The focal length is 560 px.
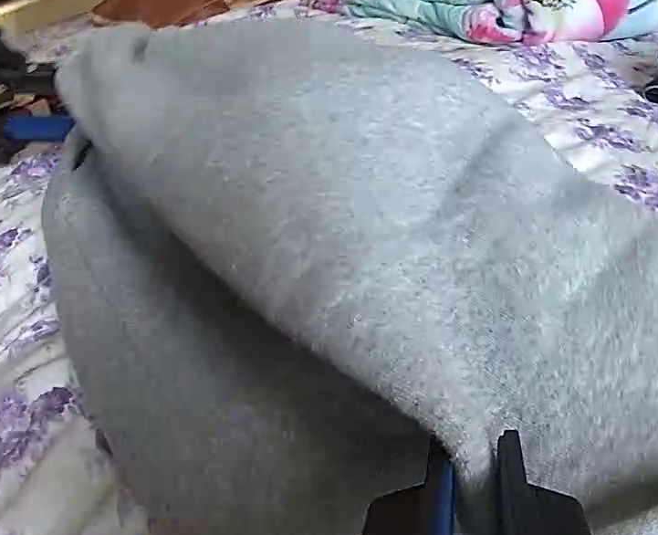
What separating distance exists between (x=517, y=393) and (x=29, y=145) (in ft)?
1.386

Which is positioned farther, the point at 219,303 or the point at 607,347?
the point at 219,303

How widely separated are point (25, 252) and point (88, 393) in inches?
5.12

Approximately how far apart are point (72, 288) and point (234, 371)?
96 mm

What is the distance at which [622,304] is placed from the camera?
162mm

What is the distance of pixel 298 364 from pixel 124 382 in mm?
64

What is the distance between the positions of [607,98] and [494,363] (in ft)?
1.293

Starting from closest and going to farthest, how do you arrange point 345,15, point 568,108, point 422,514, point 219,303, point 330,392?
point 422,514 → point 330,392 → point 219,303 → point 568,108 → point 345,15

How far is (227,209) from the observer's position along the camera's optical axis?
179 millimetres

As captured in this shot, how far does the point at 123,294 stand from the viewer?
0.214 m

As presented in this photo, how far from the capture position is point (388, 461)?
14.4cm

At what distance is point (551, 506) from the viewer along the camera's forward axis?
3.39 inches

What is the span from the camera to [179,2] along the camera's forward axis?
773 mm

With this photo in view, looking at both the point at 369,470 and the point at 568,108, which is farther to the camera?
the point at 568,108

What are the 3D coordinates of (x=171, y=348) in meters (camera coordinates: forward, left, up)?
(0.191, 0.056, -0.027)

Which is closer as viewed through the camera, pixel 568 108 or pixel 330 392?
pixel 330 392

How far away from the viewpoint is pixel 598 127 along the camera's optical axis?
375mm

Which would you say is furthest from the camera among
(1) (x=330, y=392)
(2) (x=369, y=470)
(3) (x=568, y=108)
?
(3) (x=568, y=108)

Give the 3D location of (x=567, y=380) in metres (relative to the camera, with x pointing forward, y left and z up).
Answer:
(0.145, -0.066, -0.032)

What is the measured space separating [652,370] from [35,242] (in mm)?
294

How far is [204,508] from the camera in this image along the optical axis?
0.143 m

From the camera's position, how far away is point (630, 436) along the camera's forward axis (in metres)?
0.131

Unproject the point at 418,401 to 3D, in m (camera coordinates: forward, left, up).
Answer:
(0.127, -0.020, -0.031)
